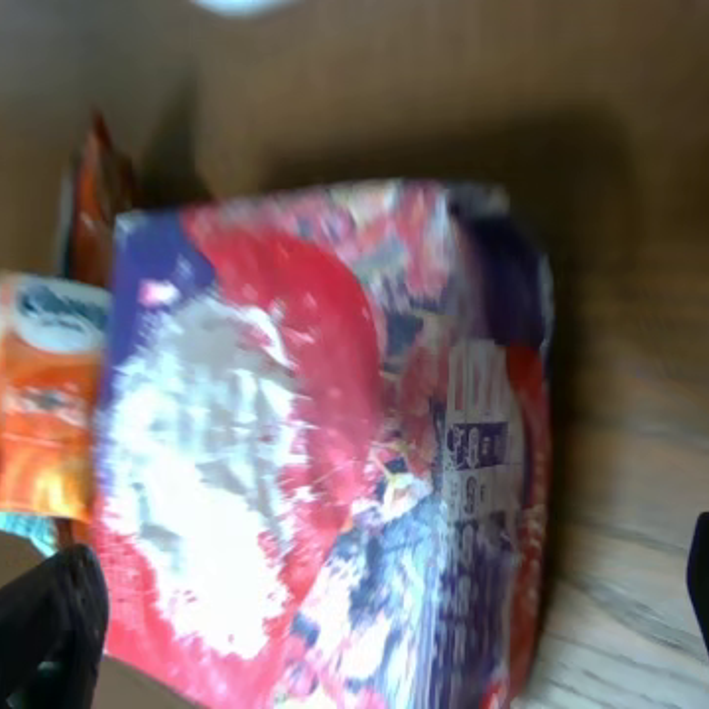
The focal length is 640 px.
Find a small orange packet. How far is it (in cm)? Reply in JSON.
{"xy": [22, 459], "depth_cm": 18.5}
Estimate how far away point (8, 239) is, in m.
0.33
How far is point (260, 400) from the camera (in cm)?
12.7
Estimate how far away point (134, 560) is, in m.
0.15
